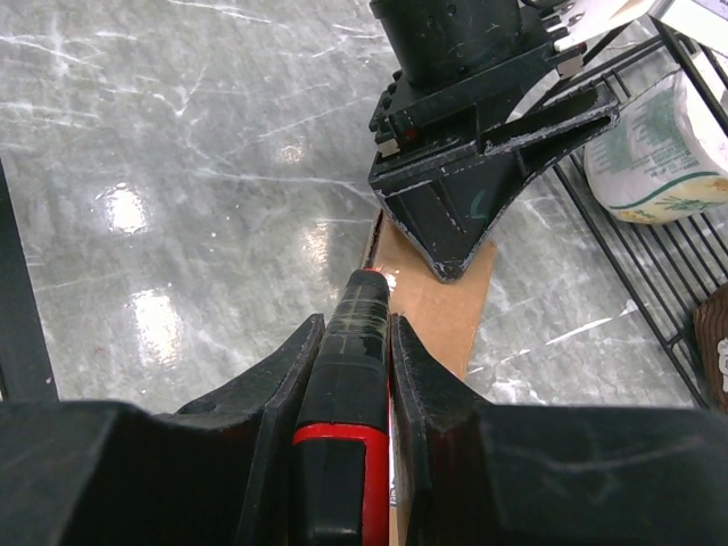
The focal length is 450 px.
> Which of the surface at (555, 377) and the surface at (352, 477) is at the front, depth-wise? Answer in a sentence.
Of the surface at (555, 377) and the surface at (352, 477), nearest the camera position is the surface at (352, 477).
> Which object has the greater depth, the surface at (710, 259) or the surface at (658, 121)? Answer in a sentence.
Depth comparison of the surface at (710, 259) and the surface at (658, 121): the farther is the surface at (710, 259).
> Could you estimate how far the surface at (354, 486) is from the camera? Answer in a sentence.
The surface at (354, 486) is at a depth of 3.1 in.
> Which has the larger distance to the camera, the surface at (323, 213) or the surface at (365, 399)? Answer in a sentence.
As for the surface at (323, 213) and the surface at (365, 399), the farther away is the surface at (323, 213).
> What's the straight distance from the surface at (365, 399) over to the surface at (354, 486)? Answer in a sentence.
Measured point to point, the surface at (365, 399) and the surface at (354, 486) are 0.8 in apart.
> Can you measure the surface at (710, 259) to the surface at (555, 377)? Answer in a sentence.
The real-world distance between the surface at (710, 259) and the surface at (555, 377) is approximately 7.1 in.
